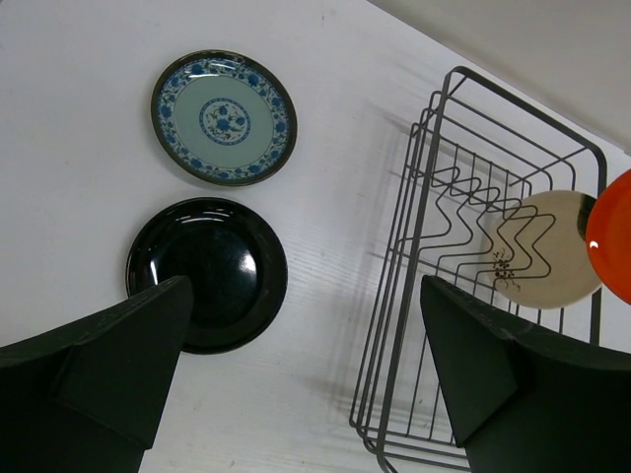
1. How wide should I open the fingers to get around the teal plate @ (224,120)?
The teal plate @ (224,120): about 15.0 cm.
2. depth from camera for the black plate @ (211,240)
It's roughly 38.4 cm from the lens.
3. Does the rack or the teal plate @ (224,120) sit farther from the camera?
The more distant is the rack.
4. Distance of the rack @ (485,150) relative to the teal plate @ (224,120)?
My estimate is 37.1 cm.
